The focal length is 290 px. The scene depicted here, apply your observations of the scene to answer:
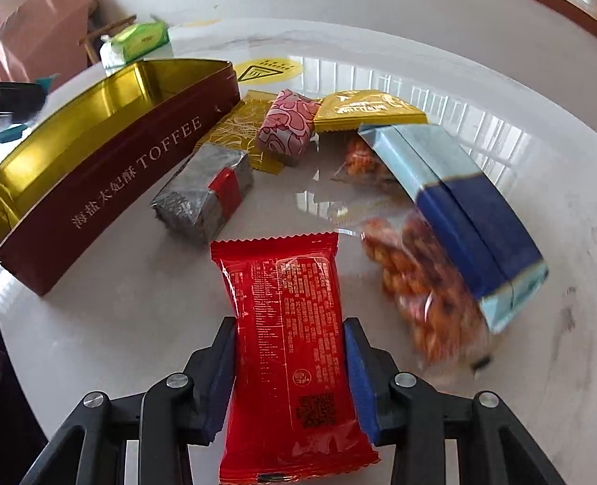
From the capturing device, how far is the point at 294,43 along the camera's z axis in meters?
0.391

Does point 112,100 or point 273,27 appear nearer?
point 112,100

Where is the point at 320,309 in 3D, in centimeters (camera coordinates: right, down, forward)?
(0.9, 2.8, 11.9)

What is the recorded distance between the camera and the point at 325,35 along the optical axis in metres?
0.421

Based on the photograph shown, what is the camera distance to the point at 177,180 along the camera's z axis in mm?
153

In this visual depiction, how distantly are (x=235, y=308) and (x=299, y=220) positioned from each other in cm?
7.0

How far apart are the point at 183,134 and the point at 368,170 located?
138 mm

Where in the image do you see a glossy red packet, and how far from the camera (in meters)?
[292, 346], 0.109 meters

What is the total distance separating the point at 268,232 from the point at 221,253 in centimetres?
3.8

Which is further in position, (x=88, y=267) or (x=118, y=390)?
(x=88, y=267)

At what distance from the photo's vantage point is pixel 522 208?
0.172 m

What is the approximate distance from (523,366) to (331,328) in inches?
4.33

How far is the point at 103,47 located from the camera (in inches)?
16.13

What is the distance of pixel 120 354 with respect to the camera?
12.2cm

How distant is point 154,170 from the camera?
190 mm

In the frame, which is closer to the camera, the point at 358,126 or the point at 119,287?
the point at 119,287

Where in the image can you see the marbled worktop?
(552, 223)

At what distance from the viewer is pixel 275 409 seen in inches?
3.78

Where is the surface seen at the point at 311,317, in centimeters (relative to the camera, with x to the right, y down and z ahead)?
(0.5, 3.1, 11.6)
